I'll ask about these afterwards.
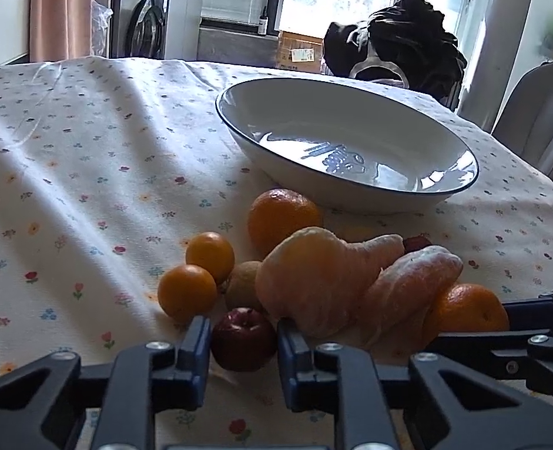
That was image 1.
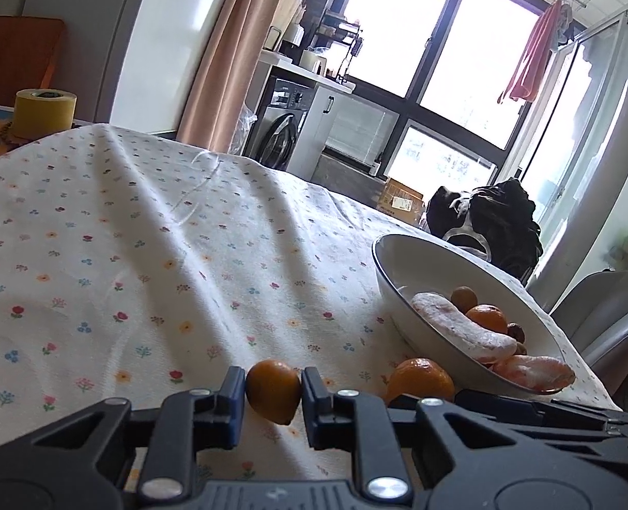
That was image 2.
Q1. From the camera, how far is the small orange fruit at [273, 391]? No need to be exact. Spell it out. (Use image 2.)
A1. One hundred twenty-six millimetres

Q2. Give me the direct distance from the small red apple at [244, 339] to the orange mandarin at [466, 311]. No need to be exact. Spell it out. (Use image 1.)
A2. Ninety-six millimetres

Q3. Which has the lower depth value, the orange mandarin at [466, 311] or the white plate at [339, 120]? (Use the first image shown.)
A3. The orange mandarin

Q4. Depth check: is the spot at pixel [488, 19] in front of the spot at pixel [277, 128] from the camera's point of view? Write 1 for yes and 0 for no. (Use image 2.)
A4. 0

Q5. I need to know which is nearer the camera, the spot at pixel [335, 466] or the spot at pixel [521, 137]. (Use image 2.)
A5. The spot at pixel [335, 466]

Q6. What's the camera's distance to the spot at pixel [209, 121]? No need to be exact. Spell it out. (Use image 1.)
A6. Three hundred seventy-two millimetres

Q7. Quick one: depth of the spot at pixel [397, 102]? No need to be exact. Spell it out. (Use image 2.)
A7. Two thousand six hundred fifty-one millimetres

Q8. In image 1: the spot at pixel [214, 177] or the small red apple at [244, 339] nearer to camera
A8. The small red apple at [244, 339]

